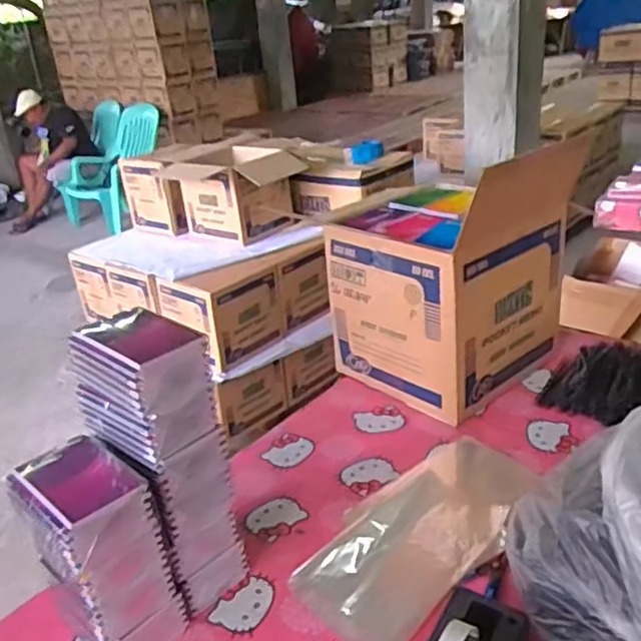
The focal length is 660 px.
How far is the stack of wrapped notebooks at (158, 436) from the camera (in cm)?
77.7
